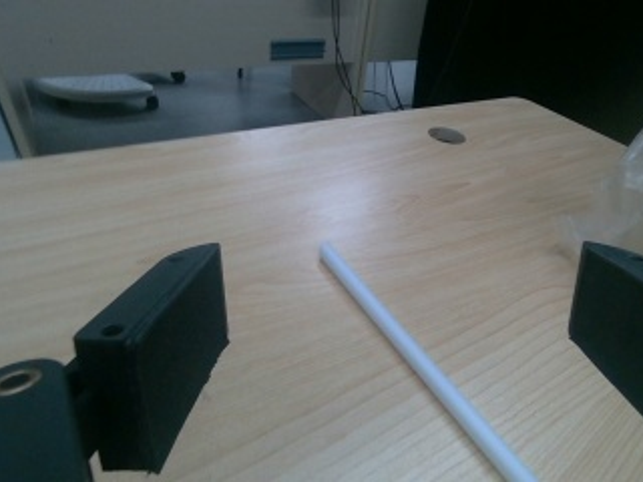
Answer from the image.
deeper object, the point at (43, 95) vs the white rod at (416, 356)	The point at (43, 95)
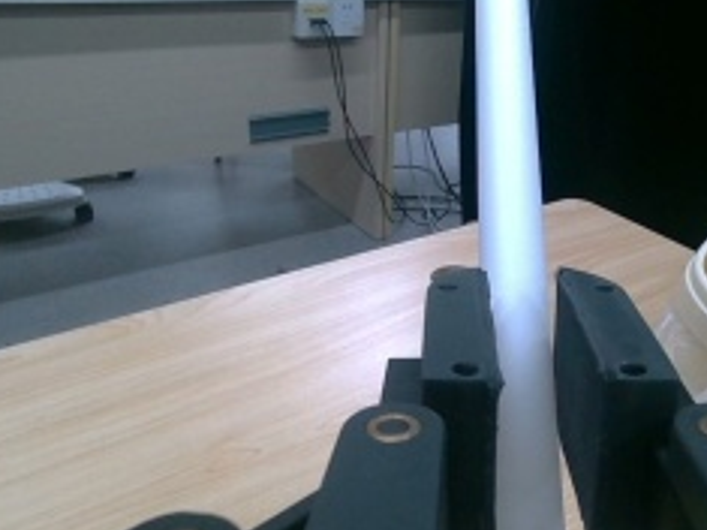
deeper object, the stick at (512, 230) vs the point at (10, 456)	The point at (10, 456)
